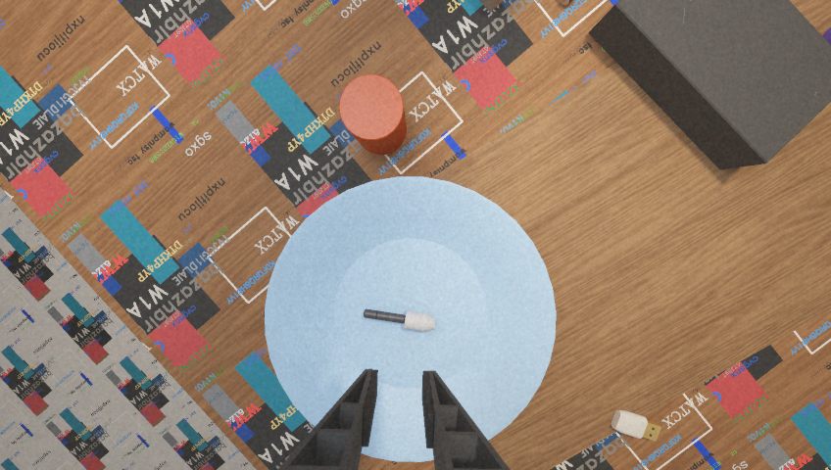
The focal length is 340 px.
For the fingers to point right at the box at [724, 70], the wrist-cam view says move up.
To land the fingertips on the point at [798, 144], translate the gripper 11.2 inches right, 4.7 inches up and 4.3 inches forward.
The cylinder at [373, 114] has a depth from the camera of 7.8 inches.
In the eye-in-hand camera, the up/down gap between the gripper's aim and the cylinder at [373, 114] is 4.9 inches up.
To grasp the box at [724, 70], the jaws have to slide right.
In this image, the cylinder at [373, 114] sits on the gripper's left.
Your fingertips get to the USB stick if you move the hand 6.8 inches right, 3.5 inches down and 4.5 inches forward.
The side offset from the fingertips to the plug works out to 0.2 inches right.
